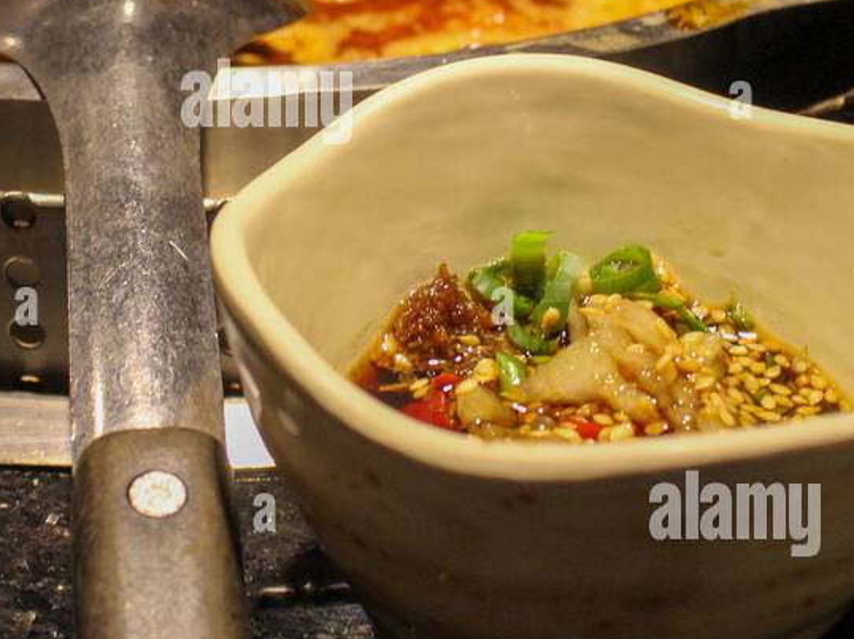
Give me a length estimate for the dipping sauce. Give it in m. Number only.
0.079
